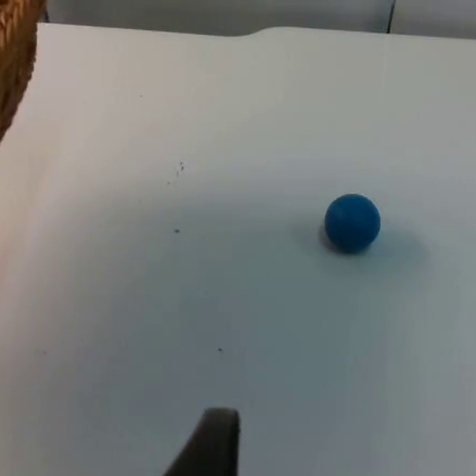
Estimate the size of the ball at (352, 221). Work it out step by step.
Real size ≈ 4.6 cm
Endpoints: (352, 193), (352, 254)
Size in the image = 254 − 193 = 61 px
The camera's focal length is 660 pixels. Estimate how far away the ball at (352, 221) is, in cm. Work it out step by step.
Depth = focal length × real size / size in the image = 660 × 4.6 / 61 = 49.8 cm
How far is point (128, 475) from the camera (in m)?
0.392
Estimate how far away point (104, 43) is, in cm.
65.3
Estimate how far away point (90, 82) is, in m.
0.615
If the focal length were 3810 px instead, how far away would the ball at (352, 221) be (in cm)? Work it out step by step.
Depth = focal length × real size / size in the image = 3810 × 4.6 / 61 = 287.3 cm
